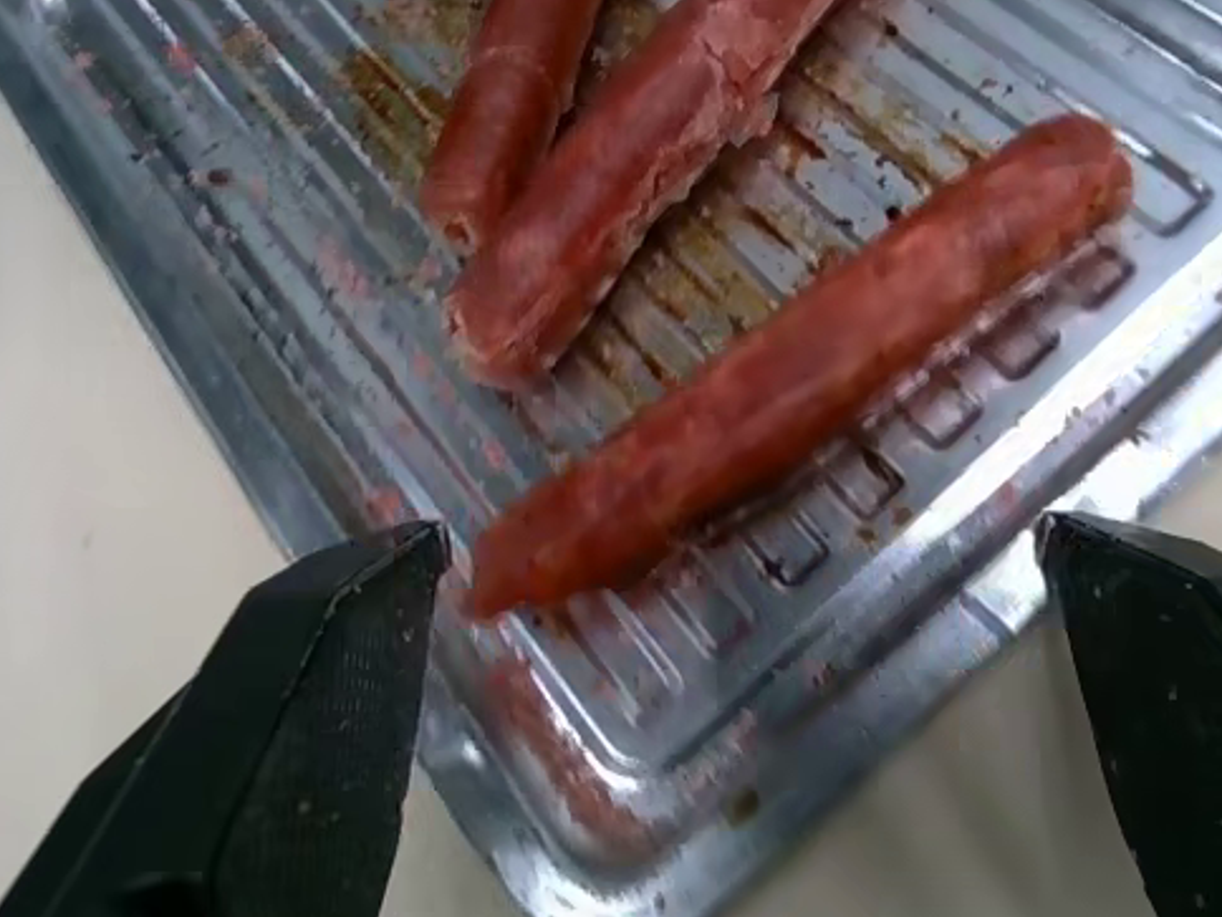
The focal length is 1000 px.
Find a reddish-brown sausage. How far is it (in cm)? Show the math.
Location: (506, 107)
Edge pixels: (480, 28), (580, 64)
Size in the image = √((580 − 480)² + (64 − 28)²) = 106 px
Physical size ≈ 1.5 cm
Depth = focal length × physical size ÷ size in the image = 1000 × 1.5 ÷ 106 = 14.2 cm
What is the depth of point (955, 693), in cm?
10.7
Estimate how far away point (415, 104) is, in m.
0.161
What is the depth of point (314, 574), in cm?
8.1
